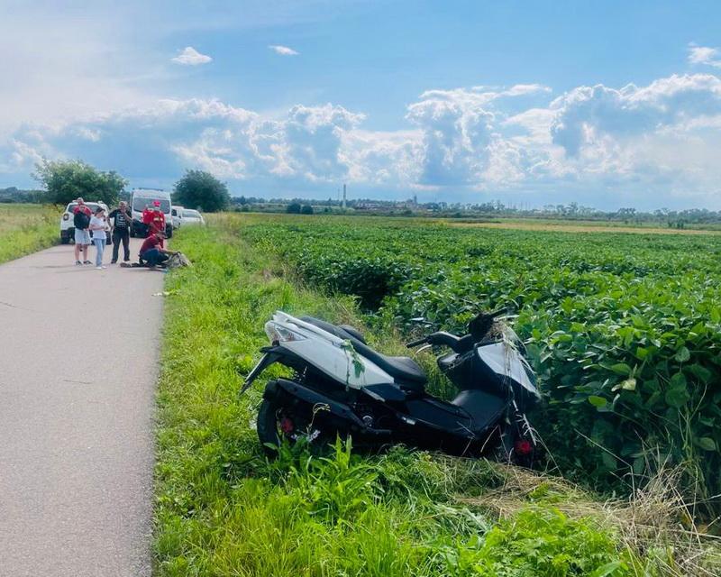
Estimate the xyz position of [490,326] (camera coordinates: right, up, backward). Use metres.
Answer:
(1.03, -0.30, -5.16)

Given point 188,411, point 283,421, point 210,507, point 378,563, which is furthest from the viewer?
point 188,411

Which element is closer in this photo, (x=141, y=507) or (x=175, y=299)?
(x=141, y=507)

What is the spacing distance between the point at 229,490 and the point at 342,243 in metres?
13.8

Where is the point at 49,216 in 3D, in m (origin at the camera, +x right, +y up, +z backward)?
(-18.76, 4.32, -39.38)

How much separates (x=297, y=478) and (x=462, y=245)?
17.9 metres

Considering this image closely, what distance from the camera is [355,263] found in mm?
12852

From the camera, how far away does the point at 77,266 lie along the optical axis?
18.7m

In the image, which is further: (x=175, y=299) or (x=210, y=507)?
(x=175, y=299)

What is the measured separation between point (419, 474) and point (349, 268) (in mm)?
8787

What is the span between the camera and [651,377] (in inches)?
180

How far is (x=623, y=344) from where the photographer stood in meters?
4.68

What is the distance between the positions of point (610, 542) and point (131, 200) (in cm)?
3533

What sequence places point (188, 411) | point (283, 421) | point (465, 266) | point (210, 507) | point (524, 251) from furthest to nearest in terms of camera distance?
point (524, 251) → point (465, 266) → point (188, 411) → point (283, 421) → point (210, 507)

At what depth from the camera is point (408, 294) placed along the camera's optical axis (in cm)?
928

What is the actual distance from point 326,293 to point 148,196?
2456 cm

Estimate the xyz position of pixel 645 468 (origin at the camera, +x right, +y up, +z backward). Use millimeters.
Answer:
(1920, -1210, -4398)

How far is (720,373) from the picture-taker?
14.9 ft

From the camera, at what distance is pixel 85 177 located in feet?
168

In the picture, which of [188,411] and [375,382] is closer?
[375,382]

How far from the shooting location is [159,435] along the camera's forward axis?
521 centimetres

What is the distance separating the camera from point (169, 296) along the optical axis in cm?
1311

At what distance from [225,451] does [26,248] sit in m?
21.1
